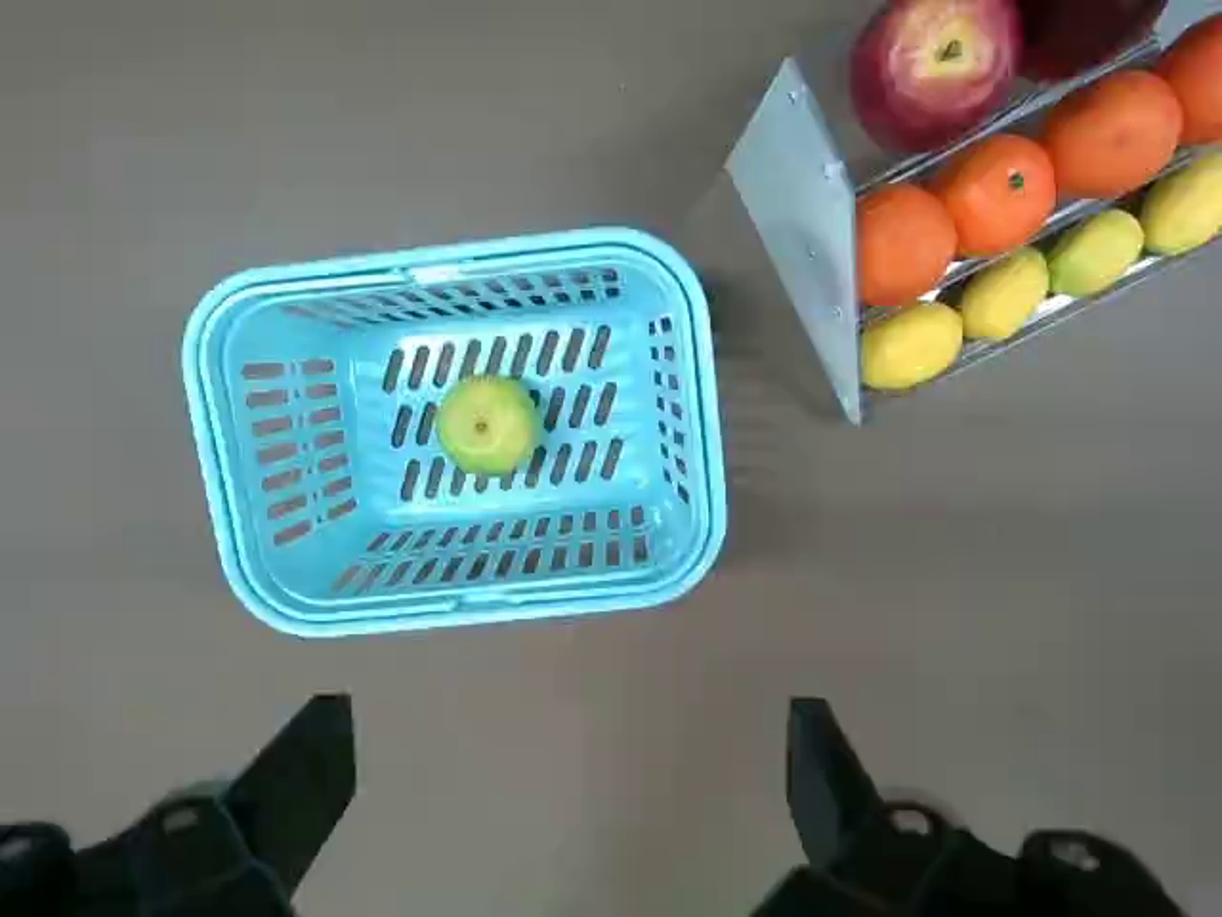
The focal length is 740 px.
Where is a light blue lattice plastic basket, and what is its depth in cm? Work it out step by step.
Pixel: (277, 562)
Opposite edges: (199, 463), (718, 407)
Size in the image = sqrt((718 - 199)^2 + (463 - 407)^2) = 522 px
Actual size: about 32.3 cm
Distance from the camera = focal length * actual size / size in the image = 740 * 32.3 / 522 = 45.8 cm
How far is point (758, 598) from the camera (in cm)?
65.3
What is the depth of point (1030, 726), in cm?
66.7
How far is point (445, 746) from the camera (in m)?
0.679
